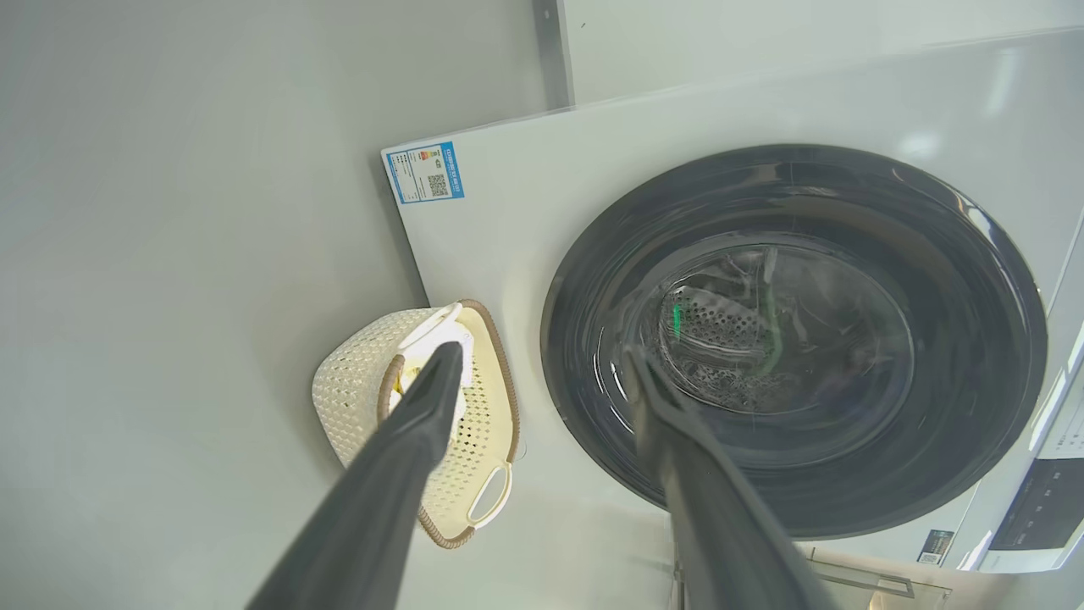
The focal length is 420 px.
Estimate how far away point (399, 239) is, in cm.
60.0
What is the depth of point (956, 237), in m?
0.321
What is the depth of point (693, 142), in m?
0.387
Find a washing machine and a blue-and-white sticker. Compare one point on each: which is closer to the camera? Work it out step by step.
Washing machine: pixel (803, 227), depth: about 38.8 cm
Blue-and-white sticker: pixel (423, 166), depth: about 51.6 cm
Depths: 38.8 < 51.6
Closer to the camera: washing machine
